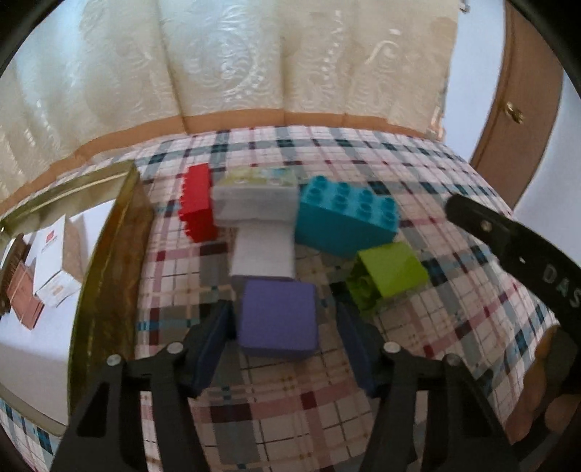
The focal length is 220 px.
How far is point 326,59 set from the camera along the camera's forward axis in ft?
0.73

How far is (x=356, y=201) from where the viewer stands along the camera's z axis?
5.21 inches

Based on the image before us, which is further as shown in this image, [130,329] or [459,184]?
[459,184]

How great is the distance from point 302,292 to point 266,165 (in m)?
0.16

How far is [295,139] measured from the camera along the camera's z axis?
27.5cm

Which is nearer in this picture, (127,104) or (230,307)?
(230,307)

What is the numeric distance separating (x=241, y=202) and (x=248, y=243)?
0.03 m

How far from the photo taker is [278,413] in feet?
0.30

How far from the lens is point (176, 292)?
0.13 meters

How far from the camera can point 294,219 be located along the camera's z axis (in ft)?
0.46

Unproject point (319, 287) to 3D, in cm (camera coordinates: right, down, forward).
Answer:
(2.3, 2.5, 13.9)

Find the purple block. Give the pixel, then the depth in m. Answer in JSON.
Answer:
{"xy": [278, 320], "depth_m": 0.104}

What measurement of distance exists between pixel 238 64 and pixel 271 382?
13.08 inches

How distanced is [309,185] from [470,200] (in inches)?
4.07

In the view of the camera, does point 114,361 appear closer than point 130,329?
Yes

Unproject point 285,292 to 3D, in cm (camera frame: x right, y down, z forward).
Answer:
(0.1, 2.3, 11.4)

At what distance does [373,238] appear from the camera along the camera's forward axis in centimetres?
12.9

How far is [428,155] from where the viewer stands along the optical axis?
0.30m
